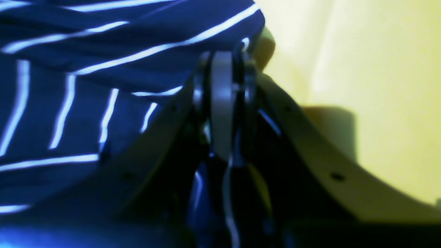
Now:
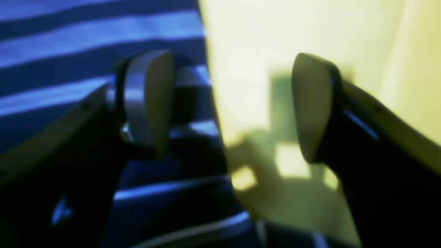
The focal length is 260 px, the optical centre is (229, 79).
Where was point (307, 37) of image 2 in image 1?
hidden
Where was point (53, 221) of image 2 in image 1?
on the gripper
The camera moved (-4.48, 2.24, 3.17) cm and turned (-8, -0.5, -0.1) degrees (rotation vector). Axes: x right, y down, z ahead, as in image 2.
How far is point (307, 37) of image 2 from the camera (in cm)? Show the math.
Match in image 1: hidden, so can't triangulate
Depth by eye ~ 13.5 cm
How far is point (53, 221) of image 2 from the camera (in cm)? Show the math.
Match in image 1: it moves with the camera, so can't triangulate
Depth by eye ~ 6.0 cm
